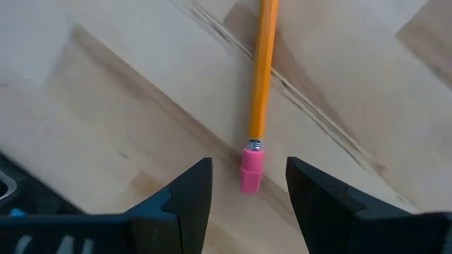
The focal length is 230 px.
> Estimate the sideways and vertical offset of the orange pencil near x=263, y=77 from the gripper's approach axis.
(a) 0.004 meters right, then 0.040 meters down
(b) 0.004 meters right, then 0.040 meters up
(b)
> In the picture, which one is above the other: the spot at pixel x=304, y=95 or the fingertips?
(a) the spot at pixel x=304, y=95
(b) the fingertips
(a)
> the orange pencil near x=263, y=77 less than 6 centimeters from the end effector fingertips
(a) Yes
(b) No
(a)
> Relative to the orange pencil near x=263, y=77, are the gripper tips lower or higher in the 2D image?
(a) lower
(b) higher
(a)
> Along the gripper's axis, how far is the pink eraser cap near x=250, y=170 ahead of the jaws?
0.006 meters
